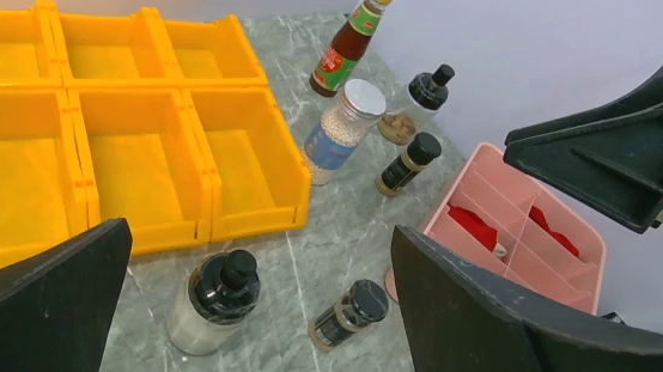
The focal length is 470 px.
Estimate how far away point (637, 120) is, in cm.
24.4
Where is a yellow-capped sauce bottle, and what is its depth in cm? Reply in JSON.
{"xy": [347, 48], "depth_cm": 68.9}
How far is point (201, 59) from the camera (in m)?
0.691
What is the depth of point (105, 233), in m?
0.130
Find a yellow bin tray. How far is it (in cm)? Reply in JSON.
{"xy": [1, 193], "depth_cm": 46.7}
